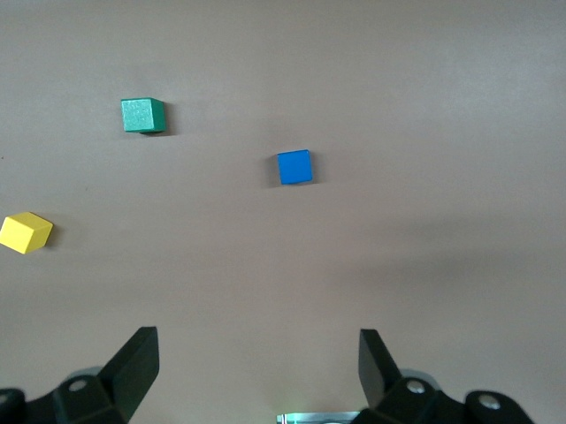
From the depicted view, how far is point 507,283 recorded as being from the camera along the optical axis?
61.8 cm

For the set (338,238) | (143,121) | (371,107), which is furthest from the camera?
(338,238)

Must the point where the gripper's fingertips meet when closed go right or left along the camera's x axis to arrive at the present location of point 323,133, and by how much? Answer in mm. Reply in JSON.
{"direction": "right", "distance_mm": 75}

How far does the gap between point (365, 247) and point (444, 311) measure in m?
0.195

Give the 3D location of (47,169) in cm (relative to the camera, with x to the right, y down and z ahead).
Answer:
(-41.8, -7.8, 59.5)

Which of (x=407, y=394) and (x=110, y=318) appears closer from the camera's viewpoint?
(x=407, y=394)

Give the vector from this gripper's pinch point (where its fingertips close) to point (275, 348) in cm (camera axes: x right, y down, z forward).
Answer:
(-0.8, 19.8, 48.8)

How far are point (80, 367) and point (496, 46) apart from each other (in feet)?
3.109

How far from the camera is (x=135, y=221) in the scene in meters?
0.610

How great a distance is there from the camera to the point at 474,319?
63.3cm

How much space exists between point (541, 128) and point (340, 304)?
0.455 m

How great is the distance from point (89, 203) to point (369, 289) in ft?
1.726

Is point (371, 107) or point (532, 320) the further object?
point (532, 320)

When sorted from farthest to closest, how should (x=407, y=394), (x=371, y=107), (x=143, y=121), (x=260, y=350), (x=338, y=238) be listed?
(x=260, y=350) → (x=338, y=238) → (x=371, y=107) → (x=143, y=121) → (x=407, y=394)

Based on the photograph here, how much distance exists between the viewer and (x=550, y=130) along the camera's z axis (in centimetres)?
56.6

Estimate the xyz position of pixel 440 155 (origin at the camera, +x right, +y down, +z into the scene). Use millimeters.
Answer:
(264, -99, 578)

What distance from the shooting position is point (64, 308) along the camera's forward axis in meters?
0.645

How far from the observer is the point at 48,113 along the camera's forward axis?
578mm

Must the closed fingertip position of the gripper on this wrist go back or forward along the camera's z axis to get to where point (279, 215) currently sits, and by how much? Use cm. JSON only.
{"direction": "forward", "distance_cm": 43.9}

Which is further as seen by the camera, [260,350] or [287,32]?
[260,350]

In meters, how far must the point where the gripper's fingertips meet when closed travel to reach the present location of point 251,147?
0.455

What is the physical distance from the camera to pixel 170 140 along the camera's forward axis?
583 millimetres

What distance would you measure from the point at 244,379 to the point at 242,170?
407 mm

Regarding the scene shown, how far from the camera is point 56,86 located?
56.9 cm

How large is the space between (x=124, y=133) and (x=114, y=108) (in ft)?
0.146

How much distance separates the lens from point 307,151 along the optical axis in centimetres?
53.6

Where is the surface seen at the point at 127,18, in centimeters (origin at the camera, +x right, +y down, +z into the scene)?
(-25.4, -31.6, 54.7)
